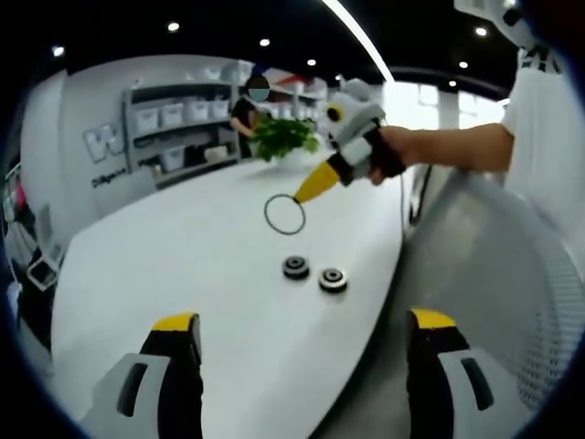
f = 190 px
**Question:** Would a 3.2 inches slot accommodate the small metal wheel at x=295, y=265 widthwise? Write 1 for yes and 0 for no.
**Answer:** 1

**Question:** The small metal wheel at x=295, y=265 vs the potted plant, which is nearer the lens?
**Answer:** the small metal wheel

